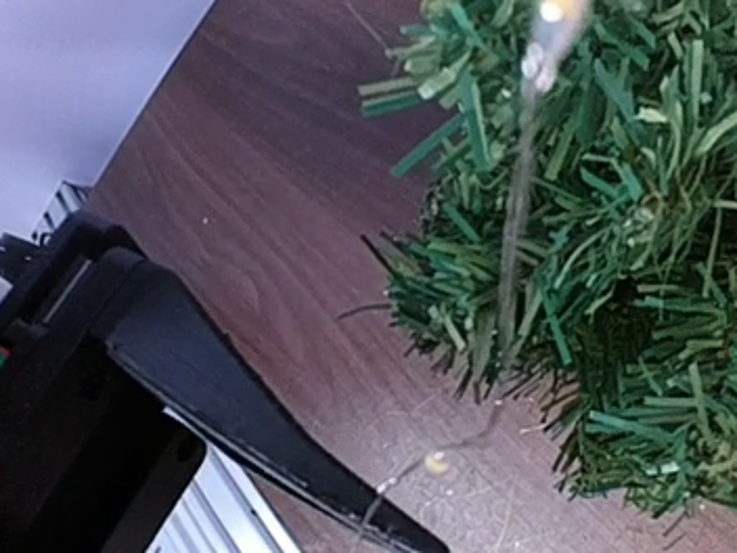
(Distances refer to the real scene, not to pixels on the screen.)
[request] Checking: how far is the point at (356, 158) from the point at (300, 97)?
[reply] 3.7 inches
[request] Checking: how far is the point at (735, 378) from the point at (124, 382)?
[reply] 4.9 inches
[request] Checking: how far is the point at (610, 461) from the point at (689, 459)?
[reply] 0.8 inches
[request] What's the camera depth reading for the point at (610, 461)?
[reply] 5.6 inches
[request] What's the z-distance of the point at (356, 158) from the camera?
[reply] 19.7 inches
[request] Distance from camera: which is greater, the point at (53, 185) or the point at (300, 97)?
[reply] the point at (53, 185)
